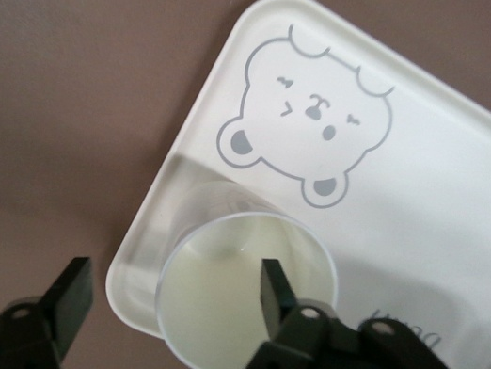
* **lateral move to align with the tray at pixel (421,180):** 15.8 centimetres right
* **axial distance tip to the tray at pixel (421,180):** 7.9 centimetres
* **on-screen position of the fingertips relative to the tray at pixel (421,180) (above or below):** below
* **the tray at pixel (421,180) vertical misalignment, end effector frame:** 3.4 centimetres up
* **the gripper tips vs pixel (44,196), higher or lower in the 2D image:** lower
